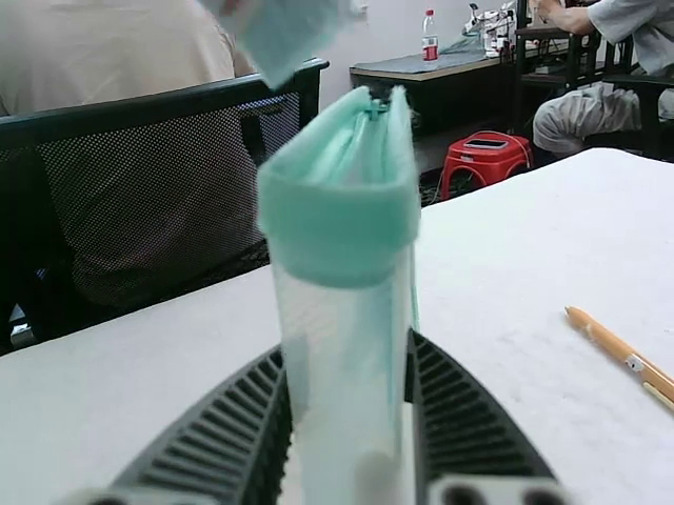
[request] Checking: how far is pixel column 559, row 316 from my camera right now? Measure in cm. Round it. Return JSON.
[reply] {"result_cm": 39}
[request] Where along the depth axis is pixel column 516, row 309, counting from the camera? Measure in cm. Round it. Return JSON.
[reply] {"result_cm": 40}
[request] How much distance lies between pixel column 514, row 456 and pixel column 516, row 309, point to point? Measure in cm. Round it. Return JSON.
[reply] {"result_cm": 34}
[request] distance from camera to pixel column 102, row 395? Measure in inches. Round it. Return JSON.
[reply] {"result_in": 15}
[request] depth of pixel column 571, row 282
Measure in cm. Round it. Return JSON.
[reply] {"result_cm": 43}
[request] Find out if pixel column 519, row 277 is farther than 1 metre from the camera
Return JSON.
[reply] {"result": false}
